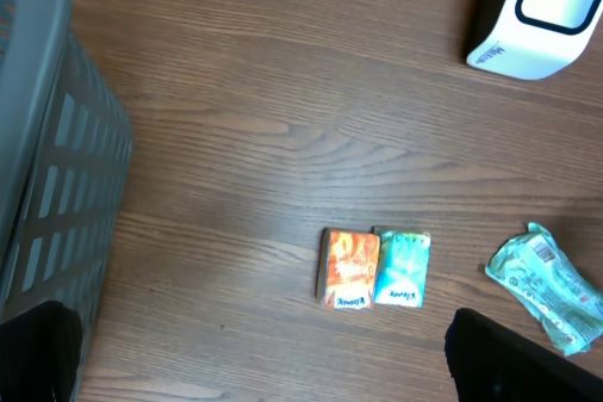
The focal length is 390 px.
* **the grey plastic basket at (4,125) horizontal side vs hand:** left
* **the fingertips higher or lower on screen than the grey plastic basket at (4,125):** lower
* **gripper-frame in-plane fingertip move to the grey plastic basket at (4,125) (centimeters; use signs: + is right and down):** -7.6, -3.8
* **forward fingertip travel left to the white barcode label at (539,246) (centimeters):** 26.2
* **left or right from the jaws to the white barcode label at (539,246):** right
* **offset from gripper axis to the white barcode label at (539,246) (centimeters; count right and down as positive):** 29.1, 15.7
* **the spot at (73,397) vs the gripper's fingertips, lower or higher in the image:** lower
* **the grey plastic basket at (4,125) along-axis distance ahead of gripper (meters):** 0.041
